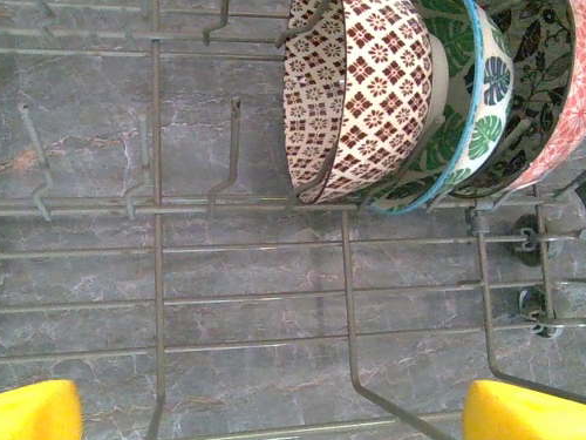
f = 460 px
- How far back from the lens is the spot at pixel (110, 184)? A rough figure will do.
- 11 inches
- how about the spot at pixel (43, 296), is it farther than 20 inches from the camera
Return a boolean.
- False
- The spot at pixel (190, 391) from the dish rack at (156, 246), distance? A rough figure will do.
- 4 inches
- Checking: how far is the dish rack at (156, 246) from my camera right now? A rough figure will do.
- 10 inches
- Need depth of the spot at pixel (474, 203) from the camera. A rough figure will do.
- 11 inches
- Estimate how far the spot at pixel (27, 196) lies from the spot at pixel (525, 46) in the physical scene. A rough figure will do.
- 12 inches
